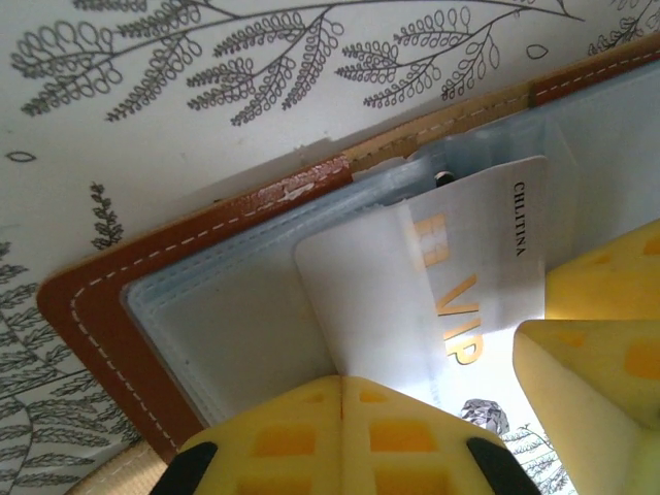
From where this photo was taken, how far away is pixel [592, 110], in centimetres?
9.6 centimetres.

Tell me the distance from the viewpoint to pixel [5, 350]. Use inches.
2.7 inches.

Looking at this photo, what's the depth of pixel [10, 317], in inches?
2.6 inches.

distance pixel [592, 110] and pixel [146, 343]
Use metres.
0.111 metres.

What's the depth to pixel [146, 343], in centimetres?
7.2 centimetres.

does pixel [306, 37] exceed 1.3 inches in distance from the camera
Yep.

